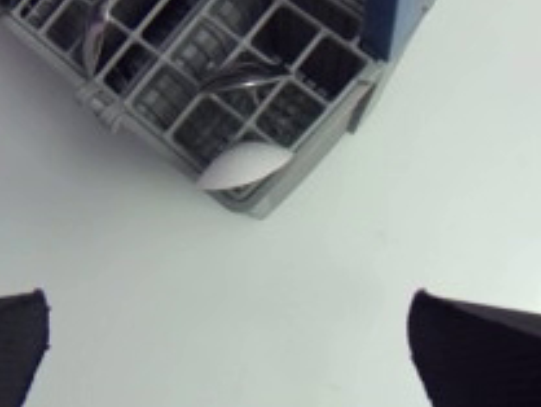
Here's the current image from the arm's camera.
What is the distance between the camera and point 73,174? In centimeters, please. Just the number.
30.1
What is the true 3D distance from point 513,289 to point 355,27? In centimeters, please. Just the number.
17.7
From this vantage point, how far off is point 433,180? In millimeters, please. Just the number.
292
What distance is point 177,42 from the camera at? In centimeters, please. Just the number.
17.7
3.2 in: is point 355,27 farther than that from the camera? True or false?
true
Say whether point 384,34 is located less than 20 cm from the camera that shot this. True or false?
true
